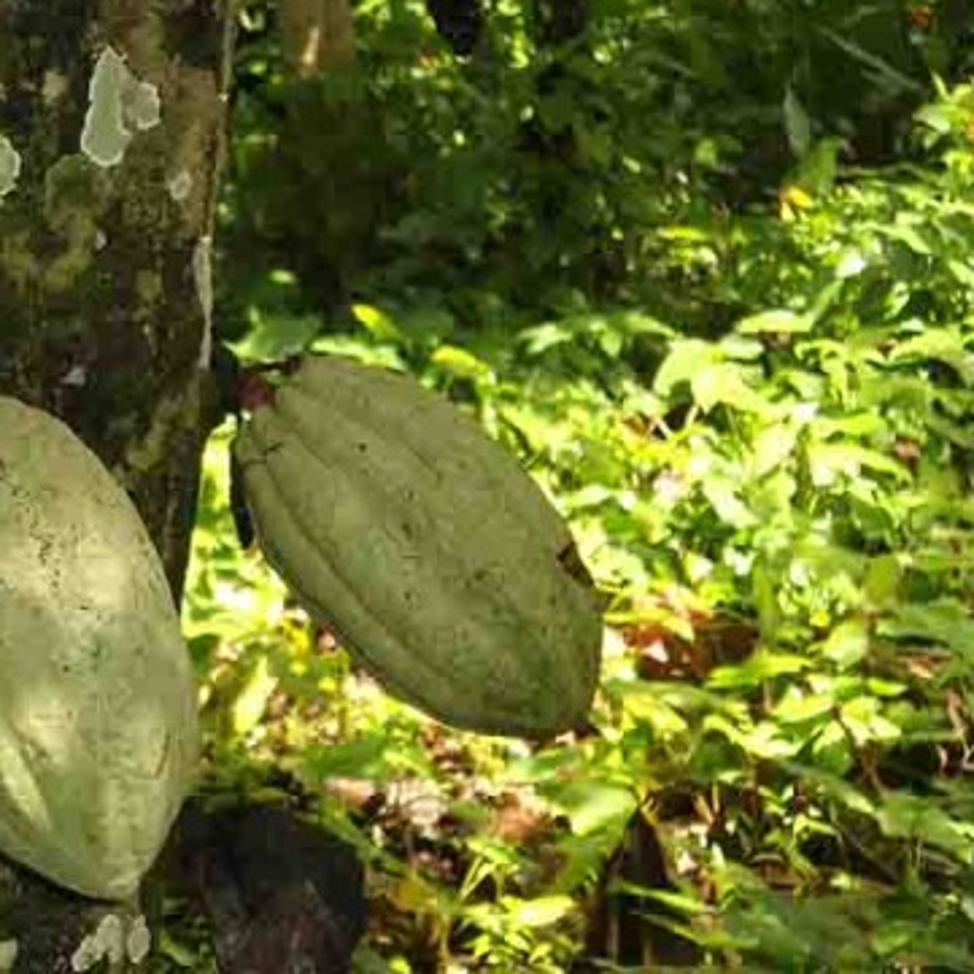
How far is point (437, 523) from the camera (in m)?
1.742
